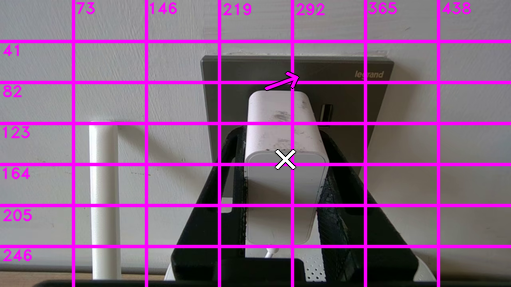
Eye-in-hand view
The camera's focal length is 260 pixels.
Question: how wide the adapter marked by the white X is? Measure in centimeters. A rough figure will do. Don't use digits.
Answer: Three centimetres.

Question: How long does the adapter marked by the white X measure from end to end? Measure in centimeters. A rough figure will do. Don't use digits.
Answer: Seven centimetres.

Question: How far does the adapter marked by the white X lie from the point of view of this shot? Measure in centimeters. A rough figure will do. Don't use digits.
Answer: Nine centimetres.

